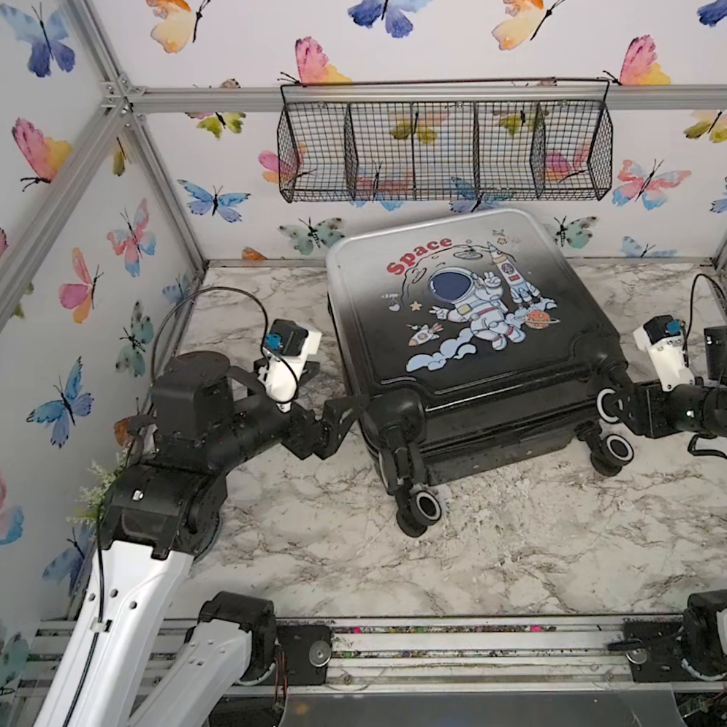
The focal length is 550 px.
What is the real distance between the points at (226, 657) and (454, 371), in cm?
42.0
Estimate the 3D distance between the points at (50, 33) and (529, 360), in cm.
84.3
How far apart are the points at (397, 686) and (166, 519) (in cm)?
46.3
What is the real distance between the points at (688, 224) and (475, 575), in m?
0.840
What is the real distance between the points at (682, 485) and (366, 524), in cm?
52.0
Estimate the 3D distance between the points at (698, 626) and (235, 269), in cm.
105.9
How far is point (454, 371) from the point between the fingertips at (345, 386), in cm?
15.9
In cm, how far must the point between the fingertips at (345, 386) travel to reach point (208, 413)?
20.1
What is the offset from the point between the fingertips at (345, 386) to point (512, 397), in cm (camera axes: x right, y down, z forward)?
21.7, 2.6, 7.8
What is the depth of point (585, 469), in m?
0.924
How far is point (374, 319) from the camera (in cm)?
81.5
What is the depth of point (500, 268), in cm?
89.3
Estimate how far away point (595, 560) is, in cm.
83.8
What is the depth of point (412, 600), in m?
0.801
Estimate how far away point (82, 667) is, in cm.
40.1
